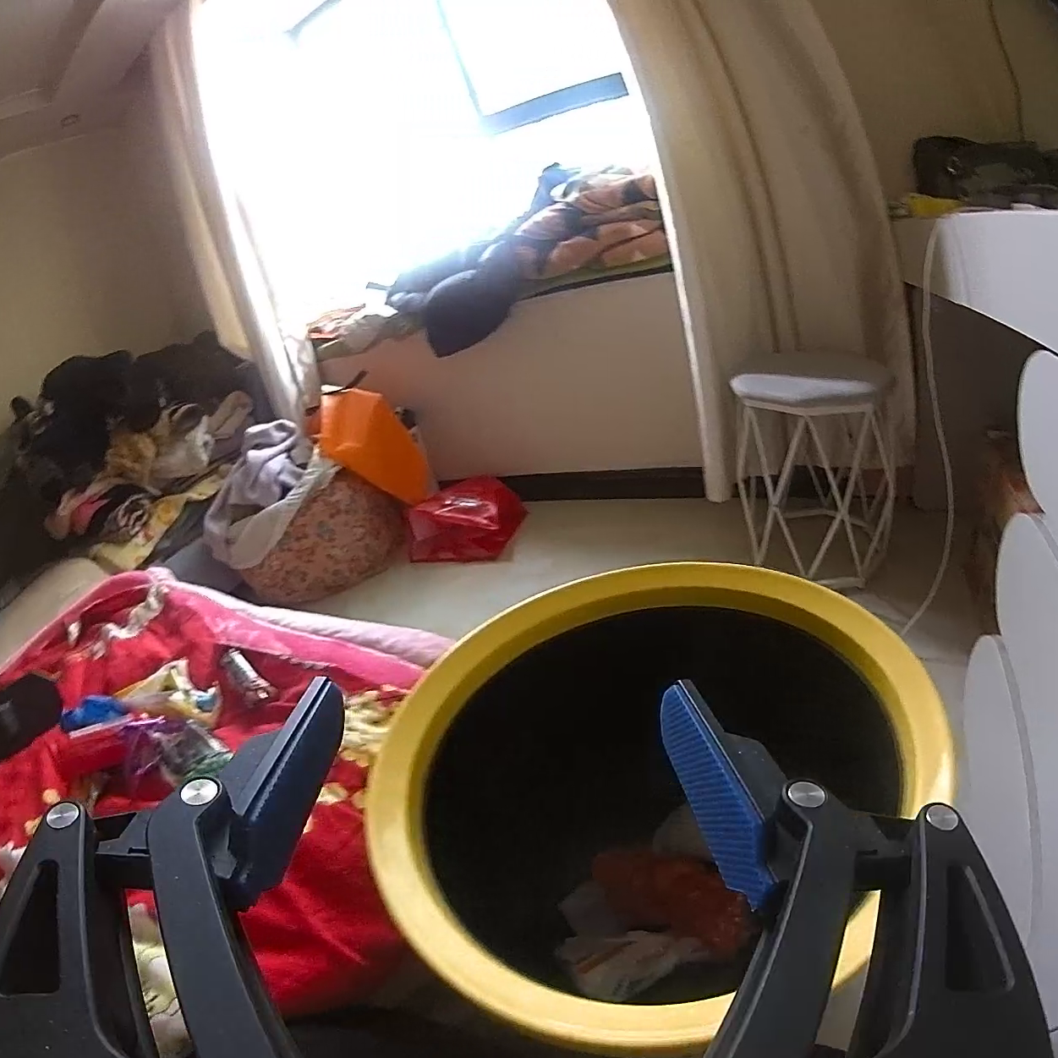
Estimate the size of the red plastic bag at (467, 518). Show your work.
True size ≈ 35.1 cm
Edges: (407, 522), (524, 516)
Apparent size = √((524 − 407)² + (522 − 516)²) = 117 px
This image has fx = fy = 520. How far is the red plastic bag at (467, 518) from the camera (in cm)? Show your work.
Distance = focal length × true size / apparent size = 520 × 35.1 / 117 = 156.0 cm
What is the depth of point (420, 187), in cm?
183.4
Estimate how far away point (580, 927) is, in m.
0.317
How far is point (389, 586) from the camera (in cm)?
148.0
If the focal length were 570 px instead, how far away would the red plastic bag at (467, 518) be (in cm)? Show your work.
Distance = focal length × true size / apparent size = 570 × 35.1 / 117 = 171.0 cm
